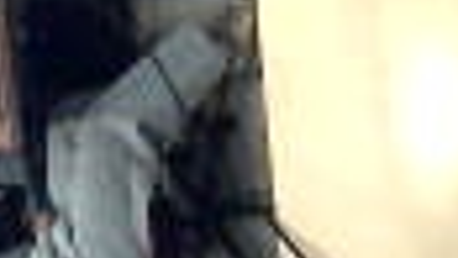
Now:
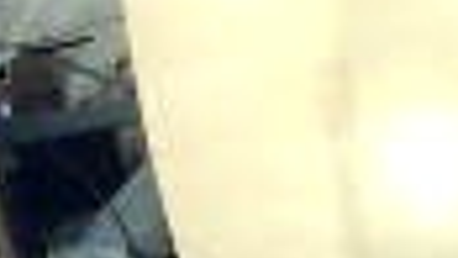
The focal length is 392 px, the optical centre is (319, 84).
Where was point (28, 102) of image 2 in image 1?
out of view
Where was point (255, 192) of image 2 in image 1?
out of view
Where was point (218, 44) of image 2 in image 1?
out of view
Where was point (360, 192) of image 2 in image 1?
out of view
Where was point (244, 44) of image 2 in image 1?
out of view
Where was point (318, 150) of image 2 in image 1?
out of view
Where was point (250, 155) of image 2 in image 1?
out of view
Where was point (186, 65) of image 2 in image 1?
out of view
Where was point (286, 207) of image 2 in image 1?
out of view
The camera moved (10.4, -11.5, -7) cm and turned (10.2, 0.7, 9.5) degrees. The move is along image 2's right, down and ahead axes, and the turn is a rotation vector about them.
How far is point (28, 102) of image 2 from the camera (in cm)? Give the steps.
In image 1: out of view, so can't triangulate
Depth ≈ 212.2 cm
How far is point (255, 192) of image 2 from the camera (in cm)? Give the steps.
In image 1: out of view, so can't triangulate
Depth ≈ 30.8 cm
